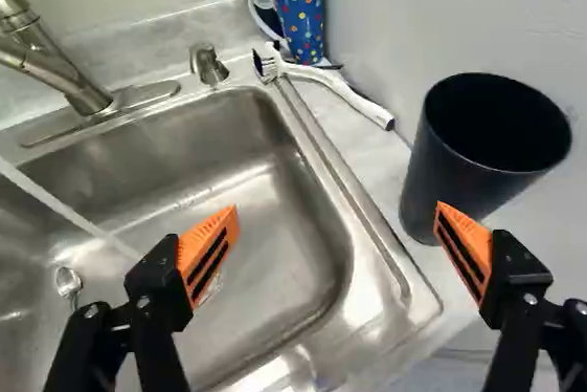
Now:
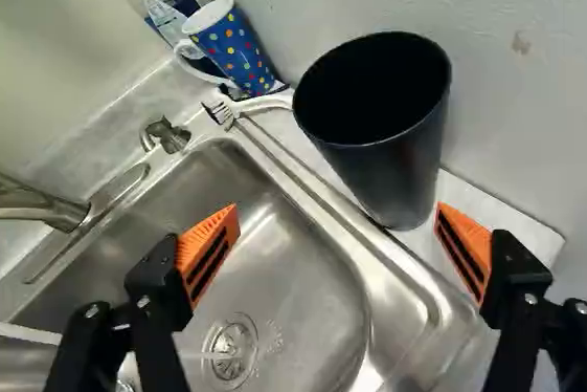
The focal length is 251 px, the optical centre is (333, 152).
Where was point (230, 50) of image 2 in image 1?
[301, 15]
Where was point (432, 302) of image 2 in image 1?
[406, 284]
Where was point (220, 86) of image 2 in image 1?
[274, 42]
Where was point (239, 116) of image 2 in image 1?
[281, 76]
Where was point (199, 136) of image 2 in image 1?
[236, 78]
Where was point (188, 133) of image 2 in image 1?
[227, 71]
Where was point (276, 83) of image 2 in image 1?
[324, 60]
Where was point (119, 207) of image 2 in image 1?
[140, 111]
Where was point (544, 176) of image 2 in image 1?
[532, 220]
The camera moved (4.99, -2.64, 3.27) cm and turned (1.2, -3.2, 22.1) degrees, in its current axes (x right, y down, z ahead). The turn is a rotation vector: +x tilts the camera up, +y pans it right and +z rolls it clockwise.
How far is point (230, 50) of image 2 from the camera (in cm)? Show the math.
In image 1: (301, 15)
Lens distortion: small
With the camera's turn undone = (301, 15) rotated by (-1.2, 3.2, -22.1) degrees = (268, 42)
Shift in x = 268 - 230 = 38 px
Pixels from centre = 268 - 333 = -65 px
Depth = (focal length * move right - pixels from centre * move ahead) / shift = (251 * 4.99 - (-65) * 3.27) / 38 = (1252.49 - (-212.55)) / 38 = 1465.04 / 38 = 38.6 cm
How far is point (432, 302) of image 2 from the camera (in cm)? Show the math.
In image 1: (406, 284)
Lens distortion: small
With the camera's turn undone = (406, 284) rotated by (-1.2, 3.2, -22.1) degrees = (469, 253)
Shift in y = 253 - 302 = -49 px
Pixels from centre = 253 - 152 = 101 px
Depth = (focal length * move down - pixels from centre * move ahead) / shift = (251 * (-2.64) - 101 * 3.27) / (-49) = (-662.64 - 330.27) / (-49) = -992.91 / (-49) = 20.3 cm
